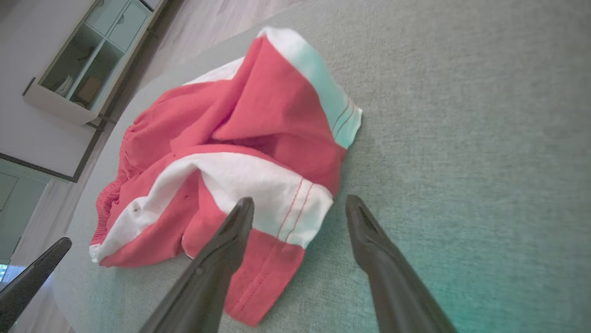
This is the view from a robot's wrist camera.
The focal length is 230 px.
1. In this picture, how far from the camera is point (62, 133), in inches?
64.1 in or so.
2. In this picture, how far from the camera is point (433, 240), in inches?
4.2 in or so.
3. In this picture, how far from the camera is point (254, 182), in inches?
4.1 in or so.
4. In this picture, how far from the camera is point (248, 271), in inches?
5.2 in or so.
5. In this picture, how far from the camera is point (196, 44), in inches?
57.4 in or so.
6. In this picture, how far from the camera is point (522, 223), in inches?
3.6 in or so.
